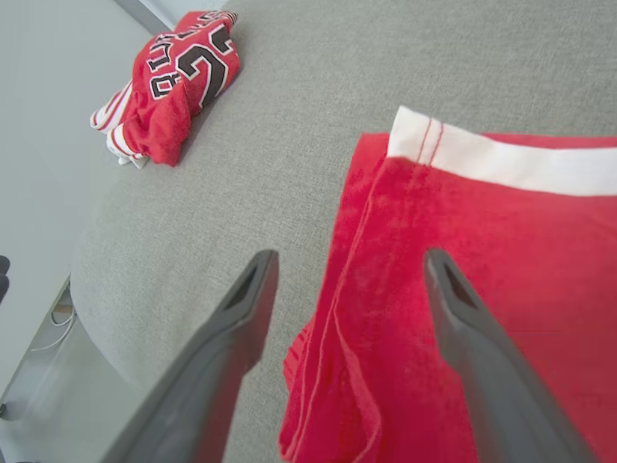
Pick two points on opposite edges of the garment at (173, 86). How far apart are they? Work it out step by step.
Actual span ≈ 18.2 cm
Edge pixels: (119, 159), (230, 13)
Apparent span = sqrt((230 - 119)^2 + (159 - 13)^2) = 183 px
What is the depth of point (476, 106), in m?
0.197
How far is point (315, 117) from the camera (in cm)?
26.0
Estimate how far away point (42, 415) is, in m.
0.951
